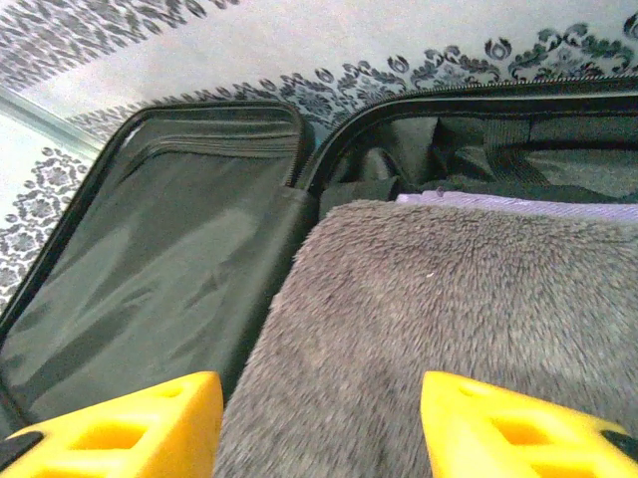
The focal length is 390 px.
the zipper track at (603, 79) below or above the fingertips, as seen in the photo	above
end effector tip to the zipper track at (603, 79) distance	0.182 meters
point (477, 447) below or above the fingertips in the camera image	below
